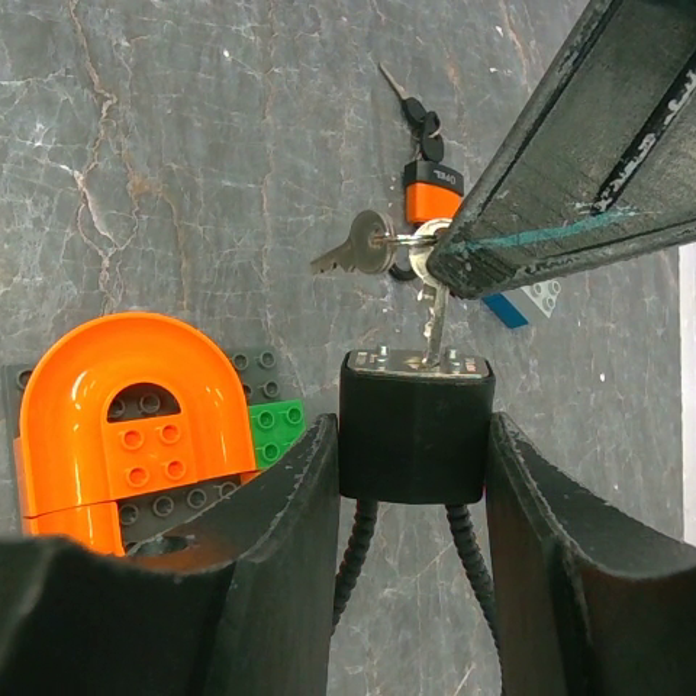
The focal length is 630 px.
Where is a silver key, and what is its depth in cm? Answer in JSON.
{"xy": [361, 254], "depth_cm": 14.1}
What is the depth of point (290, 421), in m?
0.32
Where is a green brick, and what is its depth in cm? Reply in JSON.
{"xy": [276, 419], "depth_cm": 31.3}
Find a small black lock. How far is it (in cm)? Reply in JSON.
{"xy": [412, 406], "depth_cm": 13.3}
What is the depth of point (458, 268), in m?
0.13
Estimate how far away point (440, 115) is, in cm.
48.2
